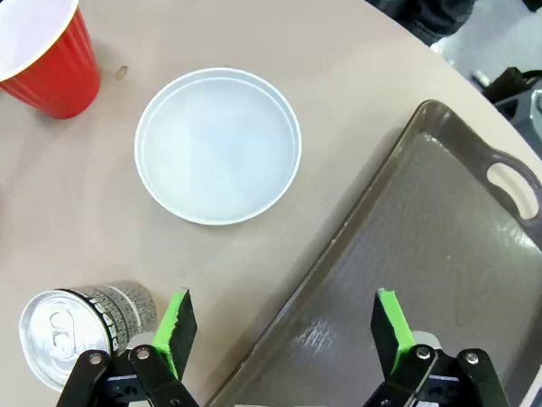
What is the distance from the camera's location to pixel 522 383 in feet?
0.773

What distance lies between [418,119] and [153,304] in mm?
278

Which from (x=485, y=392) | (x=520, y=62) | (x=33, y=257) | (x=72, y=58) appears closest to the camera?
(x=485, y=392)

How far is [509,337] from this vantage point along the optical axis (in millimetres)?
256

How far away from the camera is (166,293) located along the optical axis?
0.239 metres

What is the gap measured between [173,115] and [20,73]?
122mm

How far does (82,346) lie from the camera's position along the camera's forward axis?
0.124 m

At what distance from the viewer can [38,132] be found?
0.819 ft

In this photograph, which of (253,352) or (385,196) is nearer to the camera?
(253,352)

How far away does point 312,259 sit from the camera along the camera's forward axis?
25.4 centimetres

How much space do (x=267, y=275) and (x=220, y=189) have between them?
0.251ft

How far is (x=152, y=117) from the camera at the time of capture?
0.222m

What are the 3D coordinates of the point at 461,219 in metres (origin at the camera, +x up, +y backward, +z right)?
(-0.015, -0.272, 0.179)

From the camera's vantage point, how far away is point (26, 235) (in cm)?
23.3

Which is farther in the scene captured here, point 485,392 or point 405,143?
point 405,143

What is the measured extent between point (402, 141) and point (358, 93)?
0.062 metres

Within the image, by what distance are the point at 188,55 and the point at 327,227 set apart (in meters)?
0.199

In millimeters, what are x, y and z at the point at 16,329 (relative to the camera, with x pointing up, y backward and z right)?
(-113, -216, -231)

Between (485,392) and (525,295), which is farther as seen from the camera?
(525,295)

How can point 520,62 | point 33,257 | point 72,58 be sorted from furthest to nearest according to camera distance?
point 520,62 > point 33,257 > point 72,58

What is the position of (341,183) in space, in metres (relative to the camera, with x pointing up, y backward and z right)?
(0.017, -0.268, 0.058)

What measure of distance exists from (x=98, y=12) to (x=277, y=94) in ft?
0.776

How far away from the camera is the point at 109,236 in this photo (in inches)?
9.51
